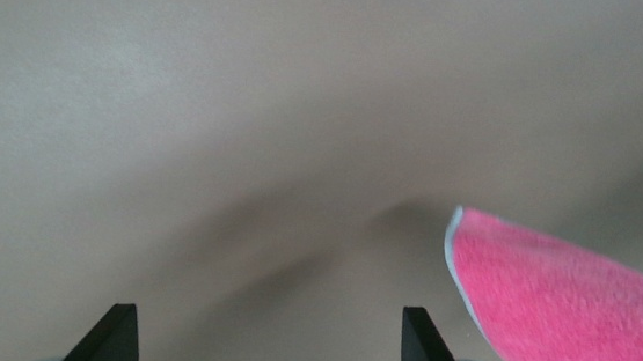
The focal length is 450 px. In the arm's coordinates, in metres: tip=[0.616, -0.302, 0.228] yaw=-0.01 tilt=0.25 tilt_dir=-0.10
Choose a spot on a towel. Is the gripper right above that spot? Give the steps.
Towel: pixel (576, 321)
Where the gripper would land: (221, 191)
Gap right in the image ≈ 0.197 m
Gap up in the image ≈ -0.059 m
Image right, in the arm's axes = (cos(yaw), sin(yaw)) = (cos(-0.01), sin(-0.01)) = (1.000, -0.010)
Image up, in the arm's axes = (-sin(yaw), cos(yaw)) = (0.010, 1.000)
Move = gap right × image right + gap up × image up = 0.197 × (1.000, -0.010) + (-0.059) × (0.010, 1.000) = (0.196, -0.061) m
New position = tip + move = (0.616, -0.302) + (0.196, -0.061) = (0.812, -0.363) m
Length of the move = √(0.196² + (-0.061)²) = 0.205 m
Lined up (within 0.02 m)? 0.205 ≥ 0.02, so no
